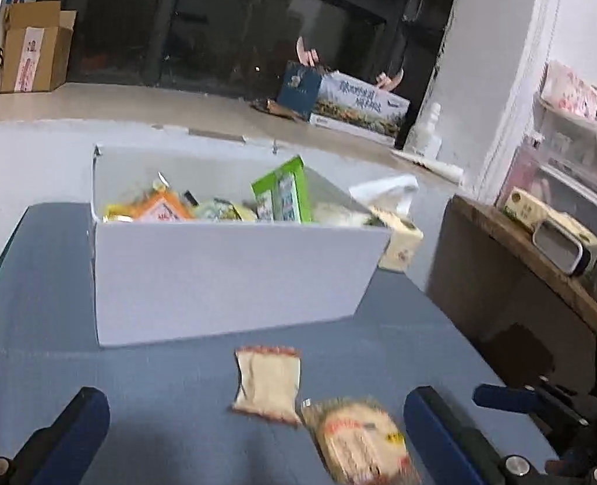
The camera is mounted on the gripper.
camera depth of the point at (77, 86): 72 cm
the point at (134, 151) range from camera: 39 cm
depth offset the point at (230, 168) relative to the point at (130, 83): -41 cm
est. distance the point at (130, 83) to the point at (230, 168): 67 cm
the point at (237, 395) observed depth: 27 cm
